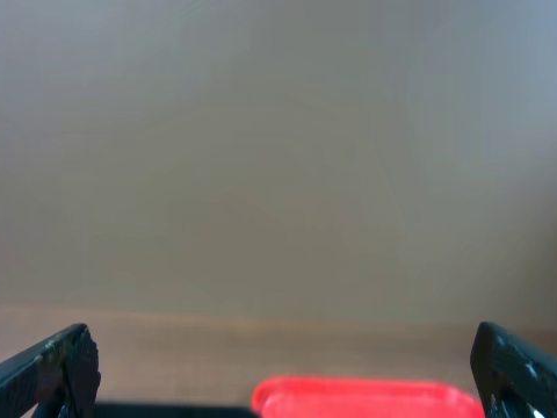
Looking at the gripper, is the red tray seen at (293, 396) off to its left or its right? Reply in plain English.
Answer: With the gripper as reference, the red tray seen at (293, 396) sits to the right.
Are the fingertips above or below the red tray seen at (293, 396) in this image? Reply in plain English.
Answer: In the image, the fingertips are above the red tray seen at (293, 396).
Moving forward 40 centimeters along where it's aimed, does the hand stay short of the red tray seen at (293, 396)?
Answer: No.
